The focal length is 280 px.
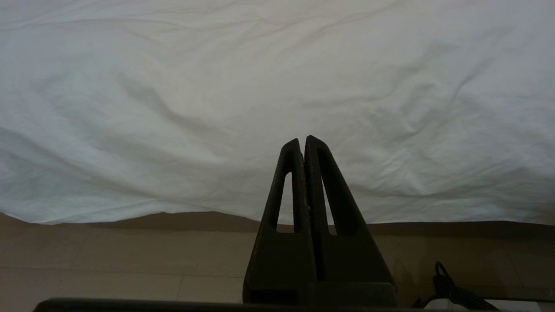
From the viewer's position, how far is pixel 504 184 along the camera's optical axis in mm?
345

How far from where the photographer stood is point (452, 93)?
1.039ft

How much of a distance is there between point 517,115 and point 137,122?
1.433ft

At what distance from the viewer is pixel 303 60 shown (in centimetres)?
32.3

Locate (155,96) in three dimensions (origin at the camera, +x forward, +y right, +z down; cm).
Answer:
(34.1, -15.0, -7.7)

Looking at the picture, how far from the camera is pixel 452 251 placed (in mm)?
765

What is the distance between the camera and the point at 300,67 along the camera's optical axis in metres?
0.321

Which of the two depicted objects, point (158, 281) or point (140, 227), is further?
point (140, 227)

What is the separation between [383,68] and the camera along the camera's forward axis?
0.316 meters

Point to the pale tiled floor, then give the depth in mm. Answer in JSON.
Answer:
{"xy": [109, 264], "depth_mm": 779}

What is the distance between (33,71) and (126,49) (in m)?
0.119

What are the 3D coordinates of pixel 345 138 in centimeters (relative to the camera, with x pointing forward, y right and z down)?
(32.7, 7.7, -2.6)

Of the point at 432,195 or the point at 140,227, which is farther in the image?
the point at 140,227

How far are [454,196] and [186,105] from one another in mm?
364

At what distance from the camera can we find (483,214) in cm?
39.8

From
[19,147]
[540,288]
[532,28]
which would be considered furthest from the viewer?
[540,288]

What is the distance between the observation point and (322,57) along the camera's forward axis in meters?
0.321

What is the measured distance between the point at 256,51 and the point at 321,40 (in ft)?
0.259
